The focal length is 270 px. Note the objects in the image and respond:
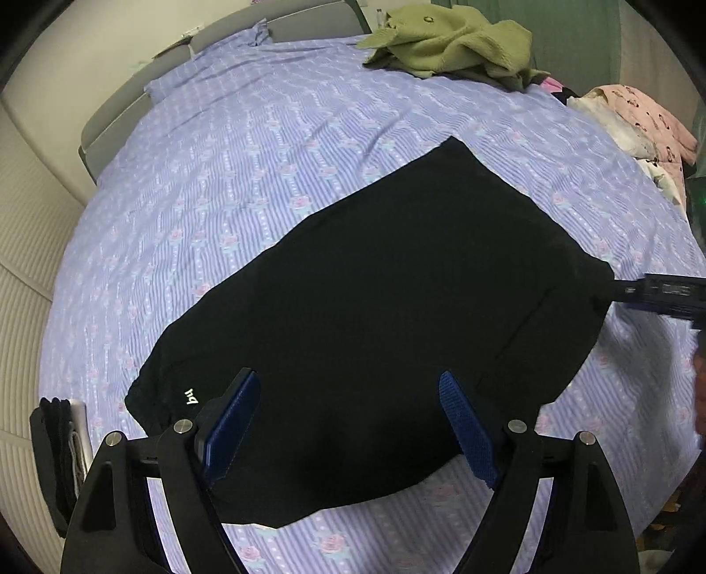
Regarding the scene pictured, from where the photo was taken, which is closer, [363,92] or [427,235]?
[427,235]

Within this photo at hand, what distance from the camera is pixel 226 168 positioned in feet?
1.315

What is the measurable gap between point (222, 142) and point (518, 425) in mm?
631

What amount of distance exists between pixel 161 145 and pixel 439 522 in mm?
1120

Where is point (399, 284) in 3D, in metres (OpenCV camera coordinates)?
(0.043, -0.013, 0.231)

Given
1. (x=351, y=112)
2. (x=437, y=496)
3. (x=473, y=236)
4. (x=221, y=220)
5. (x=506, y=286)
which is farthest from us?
(x=351, y=112)

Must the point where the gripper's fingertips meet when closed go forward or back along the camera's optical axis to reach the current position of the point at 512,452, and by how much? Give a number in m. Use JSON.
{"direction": "back", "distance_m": 0.069}

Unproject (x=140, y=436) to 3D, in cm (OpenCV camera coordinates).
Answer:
(-26.0, 17.0, 23.0)

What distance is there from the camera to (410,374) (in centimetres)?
19.6

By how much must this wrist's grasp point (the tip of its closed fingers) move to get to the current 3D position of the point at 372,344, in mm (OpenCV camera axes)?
(19, 1, 85)

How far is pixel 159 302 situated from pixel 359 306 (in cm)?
27.0

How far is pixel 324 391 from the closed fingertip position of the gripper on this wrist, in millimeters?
87

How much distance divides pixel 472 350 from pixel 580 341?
0.330ft

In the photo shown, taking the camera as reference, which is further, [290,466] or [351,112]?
[351,112]

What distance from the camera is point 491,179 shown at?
26.3 centimetres

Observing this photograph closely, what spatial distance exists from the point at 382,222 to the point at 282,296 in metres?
0.119

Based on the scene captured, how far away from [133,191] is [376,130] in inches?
25.95

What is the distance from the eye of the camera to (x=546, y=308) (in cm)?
18.3

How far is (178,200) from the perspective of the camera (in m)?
0.399

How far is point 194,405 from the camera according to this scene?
20.6cm

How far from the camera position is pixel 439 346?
0.653ft

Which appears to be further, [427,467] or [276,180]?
[276,180]

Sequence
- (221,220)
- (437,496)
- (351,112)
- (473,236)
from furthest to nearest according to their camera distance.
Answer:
1. (351,112)
2. (221,220)
3. (473,236)
4. (437,496)

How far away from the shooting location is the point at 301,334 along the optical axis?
0.750 feet

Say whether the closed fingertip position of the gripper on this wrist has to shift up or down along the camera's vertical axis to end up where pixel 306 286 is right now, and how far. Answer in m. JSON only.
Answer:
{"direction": "up", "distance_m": 0.046}

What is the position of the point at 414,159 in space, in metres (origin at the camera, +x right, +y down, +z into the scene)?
(0.084, -0.180, 0.310)

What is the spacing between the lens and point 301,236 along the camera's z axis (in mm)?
276
